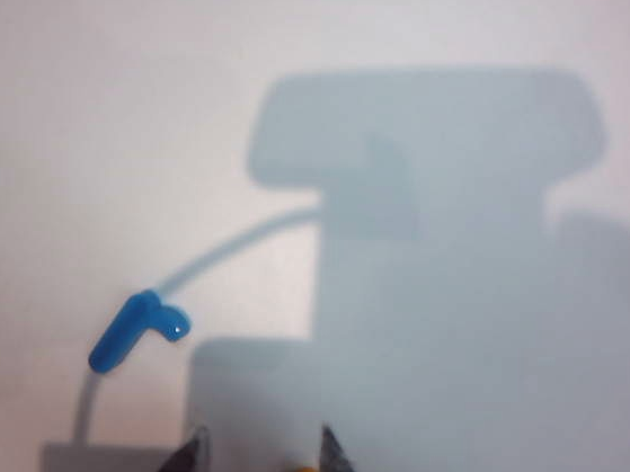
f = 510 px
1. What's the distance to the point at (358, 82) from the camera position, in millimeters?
The depth is 122 millimeters.
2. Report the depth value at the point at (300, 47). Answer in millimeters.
Estimated at 123 millimeters.
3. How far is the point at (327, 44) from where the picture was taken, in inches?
Roughly 4.8 inches from the viewpoint.
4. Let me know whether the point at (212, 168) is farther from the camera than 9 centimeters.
yes
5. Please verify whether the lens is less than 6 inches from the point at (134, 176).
yes
